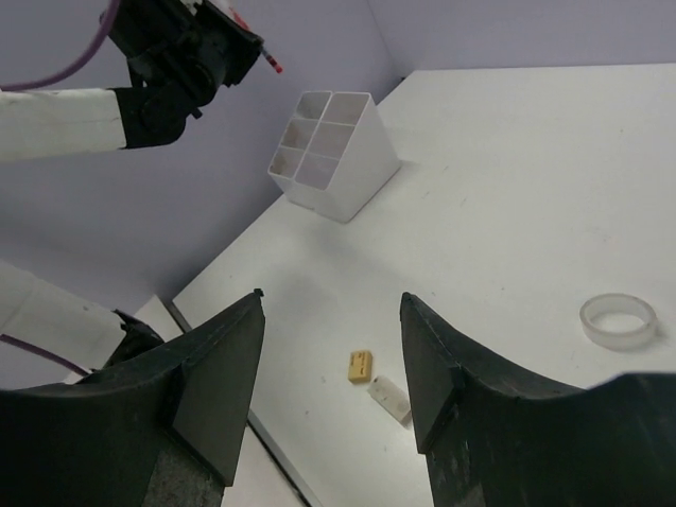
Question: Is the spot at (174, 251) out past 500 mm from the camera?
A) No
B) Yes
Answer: B) Yes

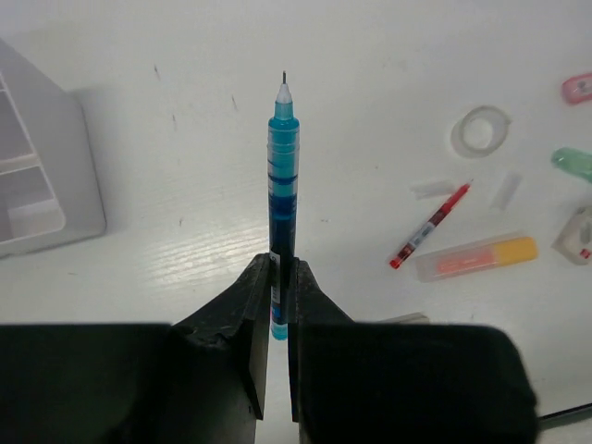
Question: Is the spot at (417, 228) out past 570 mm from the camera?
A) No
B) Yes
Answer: A) No

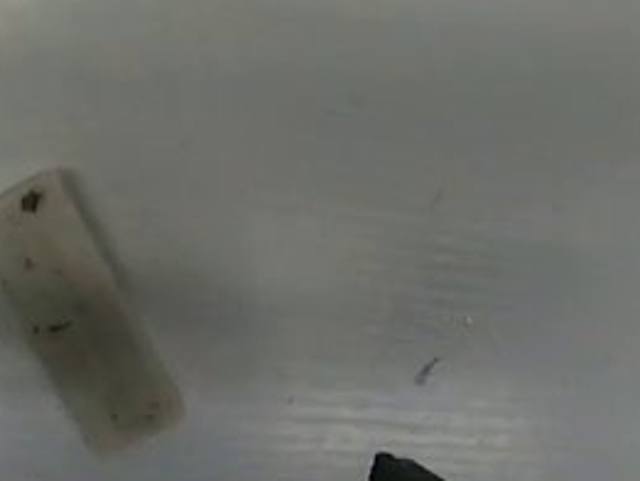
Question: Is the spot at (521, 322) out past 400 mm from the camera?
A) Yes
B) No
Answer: B) No

